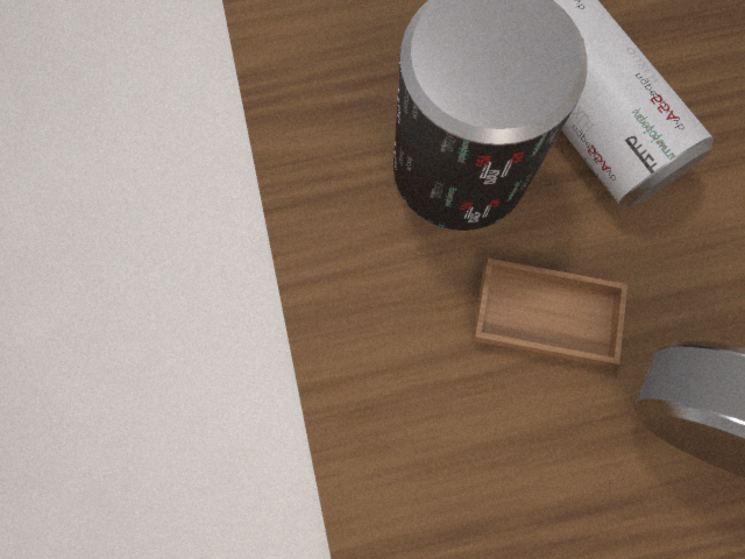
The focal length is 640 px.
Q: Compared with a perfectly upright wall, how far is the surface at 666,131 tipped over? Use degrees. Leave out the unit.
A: 84
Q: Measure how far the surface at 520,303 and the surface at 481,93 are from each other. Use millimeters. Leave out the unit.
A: 127
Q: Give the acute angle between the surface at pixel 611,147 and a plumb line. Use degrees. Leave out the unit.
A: 31
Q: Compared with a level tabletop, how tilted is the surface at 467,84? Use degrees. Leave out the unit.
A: 0
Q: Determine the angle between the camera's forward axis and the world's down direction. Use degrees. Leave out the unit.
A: 15
